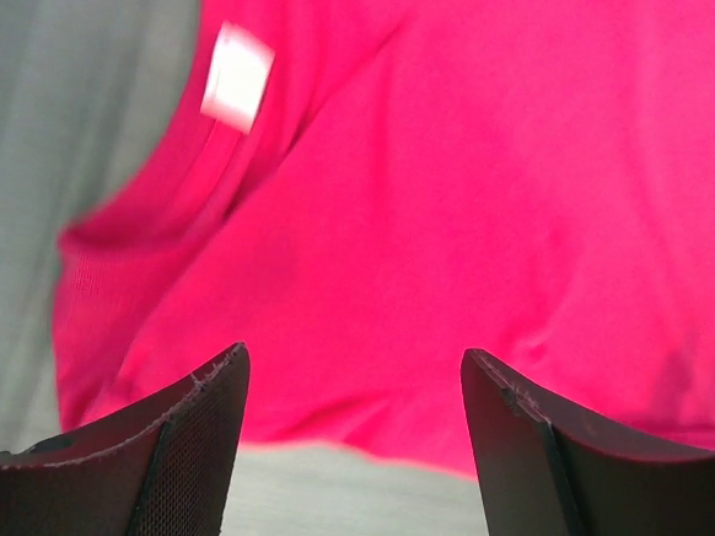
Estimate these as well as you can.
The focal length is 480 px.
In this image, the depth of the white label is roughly one hundred eighty-three millimetres.
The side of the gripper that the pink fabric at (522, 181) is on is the right.
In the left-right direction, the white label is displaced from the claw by forty-five millimetres left.
